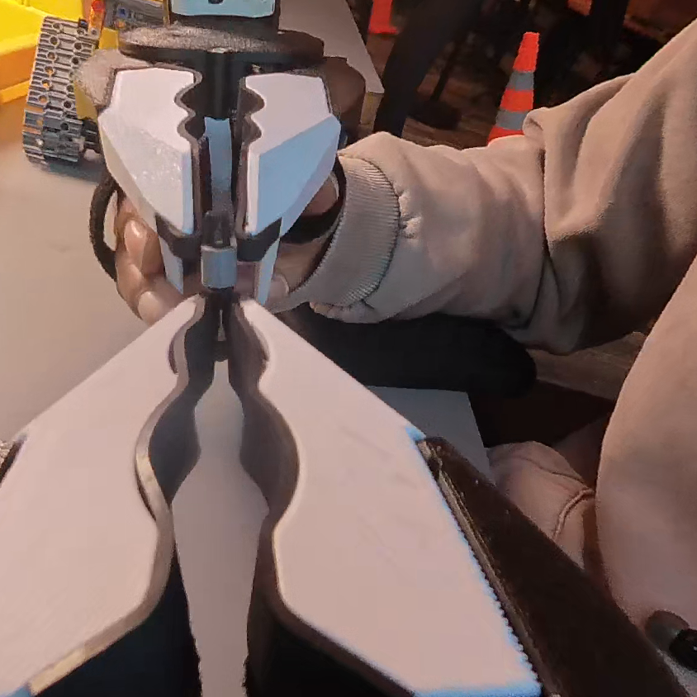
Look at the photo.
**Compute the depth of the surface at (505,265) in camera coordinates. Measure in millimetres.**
396 mm

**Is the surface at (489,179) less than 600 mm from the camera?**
yes

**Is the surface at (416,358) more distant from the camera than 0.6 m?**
no

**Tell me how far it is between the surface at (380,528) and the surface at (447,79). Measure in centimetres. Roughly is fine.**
401 cm

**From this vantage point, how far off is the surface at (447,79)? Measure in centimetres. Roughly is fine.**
379 cm

